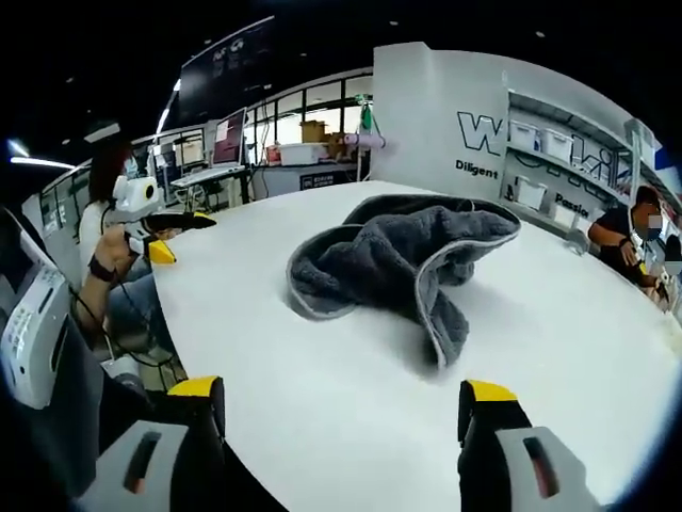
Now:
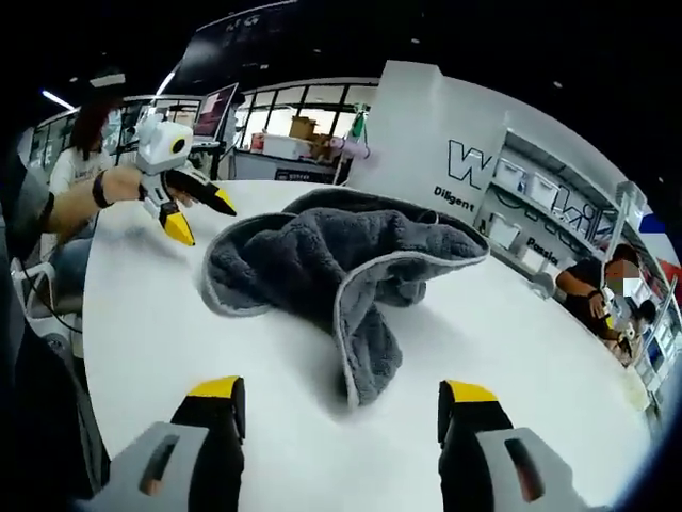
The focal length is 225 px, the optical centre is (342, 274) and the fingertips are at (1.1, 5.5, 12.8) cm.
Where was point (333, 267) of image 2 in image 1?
[403, 264]
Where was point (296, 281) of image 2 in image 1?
[373, 280]
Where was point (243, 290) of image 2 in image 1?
[327, 296]
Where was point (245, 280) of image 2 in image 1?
[329, 287]
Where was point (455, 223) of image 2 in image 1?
[488, 206]
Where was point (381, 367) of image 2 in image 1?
[456, 335]
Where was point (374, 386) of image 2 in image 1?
[454, 350]
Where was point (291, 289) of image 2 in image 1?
[370, 288]
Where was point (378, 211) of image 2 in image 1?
[426, 209]
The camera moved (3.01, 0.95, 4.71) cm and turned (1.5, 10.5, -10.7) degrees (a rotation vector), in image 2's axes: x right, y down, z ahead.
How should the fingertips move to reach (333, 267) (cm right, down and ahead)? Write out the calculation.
Same point in image 1: (403, 264)
Lens distortion: too large to triangulate
Depth by eye ~ 20.3 cm
Right of the camera = (x - centre x) * depth / focal length = (333 - 342) * 20.3 / 225 = -0.8 cm
Down from the camera = (y - centre y) * depth / focal length = (267 - 274) * 20.3 / 225 = -0.6 cm
From the fingertips = (right, down, depth) - fingertips = (-0.8, -0.6, 20.3) - (1.1, 5.5, 12.8) = (-1.9, -6.1, 7.5) cm
Between the fingers? no
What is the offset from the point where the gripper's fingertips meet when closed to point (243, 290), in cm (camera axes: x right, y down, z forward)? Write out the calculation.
Same point in image 1: (327, 296)
Lens distortion: too large to triangulate
Depth by eye ~ 21.1 cm
Right of the camera ~ -10.0 cm
Down from the camera ~ 1.6 cm
From the fingertips = (right, down, depth) - fingertips = (-10.0, 1.6, 21.1) - (1.1, 5.5, 12.8) = (-11.1, -3.9, 8.3) cm
Between the fingers? no
